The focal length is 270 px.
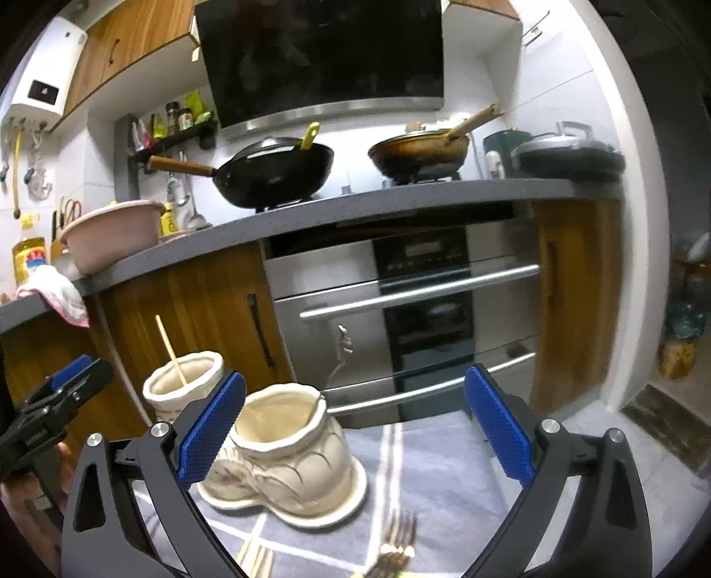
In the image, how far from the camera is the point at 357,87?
821mm

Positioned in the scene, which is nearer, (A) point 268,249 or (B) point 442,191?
(B) point 442,191

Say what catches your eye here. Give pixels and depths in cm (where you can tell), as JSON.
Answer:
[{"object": "steel oven", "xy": [409, 320], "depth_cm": 53.1}, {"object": "thin metal spoon", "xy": [331, 383], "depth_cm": 54.9}, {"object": "gold-toned fork", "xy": [396, 547]}]

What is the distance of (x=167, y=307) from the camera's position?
0.479 metres

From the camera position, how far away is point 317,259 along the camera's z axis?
1.610ft

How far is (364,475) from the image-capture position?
0.215m

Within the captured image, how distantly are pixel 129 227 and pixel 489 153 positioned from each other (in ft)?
3.728

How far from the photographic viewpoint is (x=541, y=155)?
51.8cm

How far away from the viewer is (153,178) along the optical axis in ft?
2.912

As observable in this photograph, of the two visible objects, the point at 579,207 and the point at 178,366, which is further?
the point at 579,207

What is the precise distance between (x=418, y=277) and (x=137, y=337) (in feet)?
2.129

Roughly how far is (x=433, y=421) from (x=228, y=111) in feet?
3.719

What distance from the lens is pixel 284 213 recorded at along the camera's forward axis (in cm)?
43.8

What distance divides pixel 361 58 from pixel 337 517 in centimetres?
119.1

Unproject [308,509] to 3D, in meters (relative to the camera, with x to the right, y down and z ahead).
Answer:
(-0.039, 0.174, 0.168)

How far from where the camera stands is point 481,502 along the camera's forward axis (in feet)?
0.562

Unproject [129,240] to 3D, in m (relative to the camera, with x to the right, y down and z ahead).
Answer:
(-0.496, -0.117, 0.437)

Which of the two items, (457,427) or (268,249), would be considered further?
(268,249)
